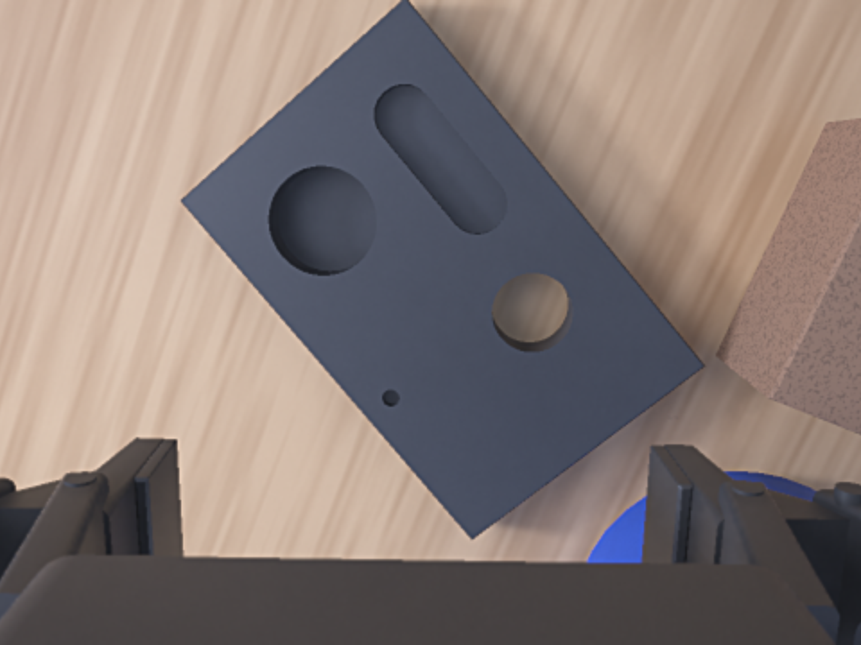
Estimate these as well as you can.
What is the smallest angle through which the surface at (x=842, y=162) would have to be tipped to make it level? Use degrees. 90°
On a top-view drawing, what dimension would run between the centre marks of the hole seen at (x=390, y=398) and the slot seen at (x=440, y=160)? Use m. 0.067 metres
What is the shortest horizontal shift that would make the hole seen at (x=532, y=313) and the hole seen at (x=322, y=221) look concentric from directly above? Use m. 0.062 metres
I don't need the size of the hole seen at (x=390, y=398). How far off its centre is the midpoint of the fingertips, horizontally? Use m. 0.014 metres
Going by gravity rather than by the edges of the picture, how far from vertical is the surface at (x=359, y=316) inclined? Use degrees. 90°
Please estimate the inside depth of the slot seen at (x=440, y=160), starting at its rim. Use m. 0.005 metres
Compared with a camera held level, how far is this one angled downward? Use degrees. 79°
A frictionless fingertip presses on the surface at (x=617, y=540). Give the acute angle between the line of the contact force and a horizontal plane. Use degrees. 0°
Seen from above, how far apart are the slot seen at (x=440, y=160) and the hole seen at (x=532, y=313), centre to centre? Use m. 0.048 metres
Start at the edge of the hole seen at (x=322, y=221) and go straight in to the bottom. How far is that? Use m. 0.011 metres
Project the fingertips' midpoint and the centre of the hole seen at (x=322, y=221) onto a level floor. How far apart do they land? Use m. 0.054 metres
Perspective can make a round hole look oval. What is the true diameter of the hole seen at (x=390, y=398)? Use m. 0.005 metres
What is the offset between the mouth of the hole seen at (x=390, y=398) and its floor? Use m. 0.003 metres
